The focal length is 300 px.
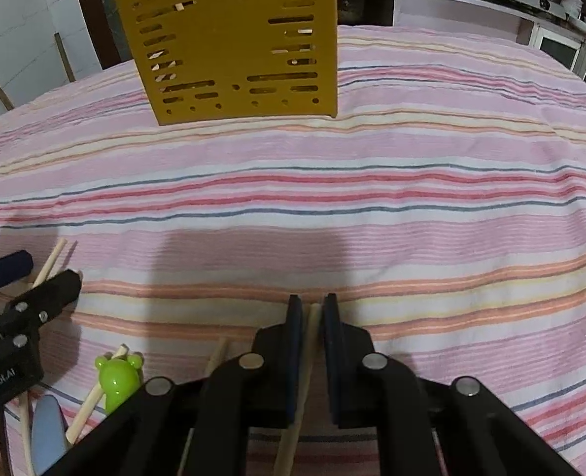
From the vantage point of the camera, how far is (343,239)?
14.3 centimetres

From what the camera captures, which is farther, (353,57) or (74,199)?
(353,57)

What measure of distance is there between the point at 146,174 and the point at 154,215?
4.1 cm

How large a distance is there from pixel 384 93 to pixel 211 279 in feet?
0.625

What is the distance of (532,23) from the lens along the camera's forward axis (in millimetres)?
638

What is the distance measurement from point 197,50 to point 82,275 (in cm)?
16.3

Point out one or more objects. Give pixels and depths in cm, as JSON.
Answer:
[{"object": "yellow slotted holder", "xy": [236, 34], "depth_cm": 16.3}]

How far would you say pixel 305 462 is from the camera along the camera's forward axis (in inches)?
3.54

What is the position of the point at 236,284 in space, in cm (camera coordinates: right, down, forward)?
(-2.6, 2.1, 13.5)

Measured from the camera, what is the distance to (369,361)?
75mm

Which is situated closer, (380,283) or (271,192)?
(380,283)

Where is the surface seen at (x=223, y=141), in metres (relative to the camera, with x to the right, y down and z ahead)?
(-0.048, -0.065, 0.196)

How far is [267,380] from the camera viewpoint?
7.3cm

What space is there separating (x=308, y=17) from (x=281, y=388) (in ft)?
0.629

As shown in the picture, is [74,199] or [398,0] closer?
[74,199]

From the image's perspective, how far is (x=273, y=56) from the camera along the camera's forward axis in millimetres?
176

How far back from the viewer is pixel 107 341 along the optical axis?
0.123 meters

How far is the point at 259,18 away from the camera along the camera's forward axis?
0.504 ft
